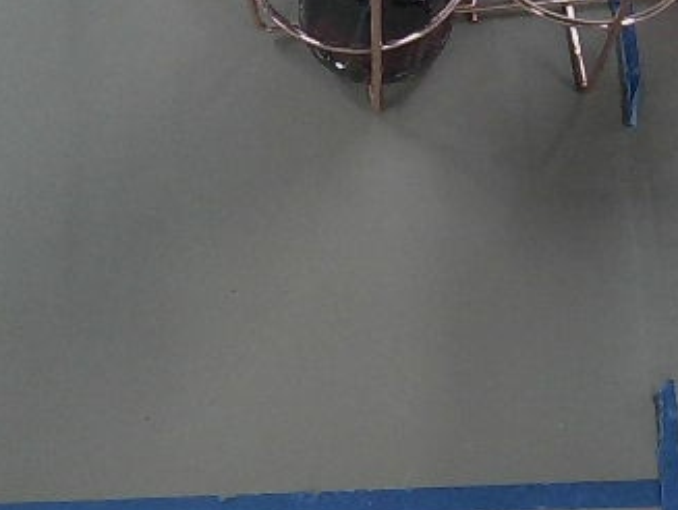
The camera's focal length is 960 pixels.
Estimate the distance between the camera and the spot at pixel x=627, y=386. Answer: 14.2 inches.
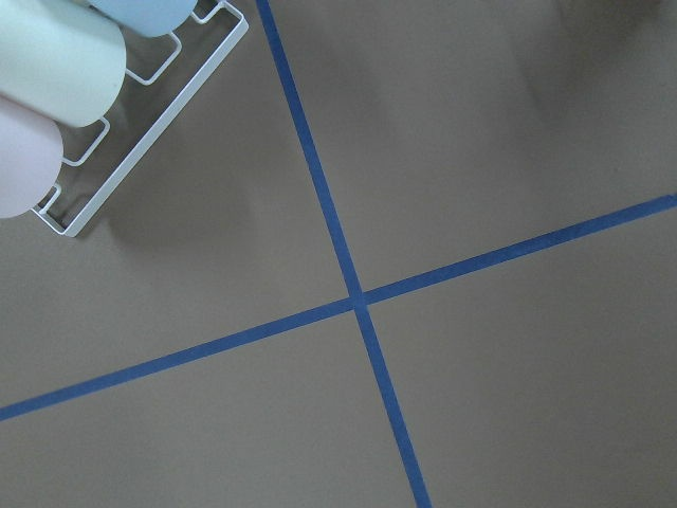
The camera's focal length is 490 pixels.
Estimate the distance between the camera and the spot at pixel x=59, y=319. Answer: 15.5 inches.
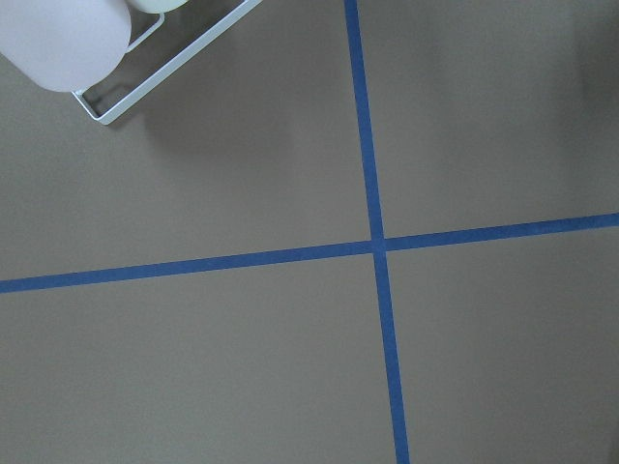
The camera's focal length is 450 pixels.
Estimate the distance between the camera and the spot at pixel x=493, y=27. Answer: 13.8 inches.
